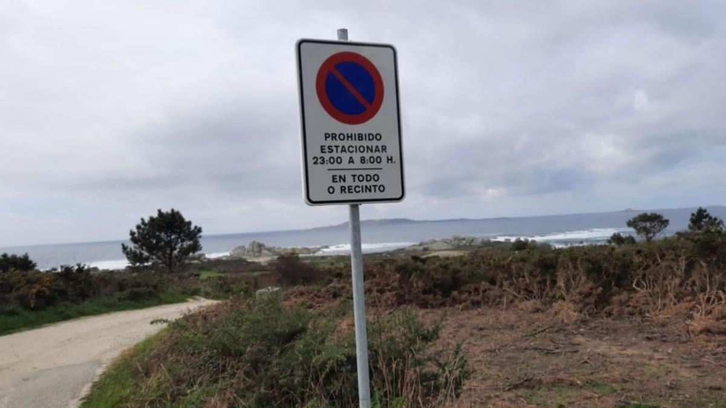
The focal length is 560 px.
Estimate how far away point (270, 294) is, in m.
6.855
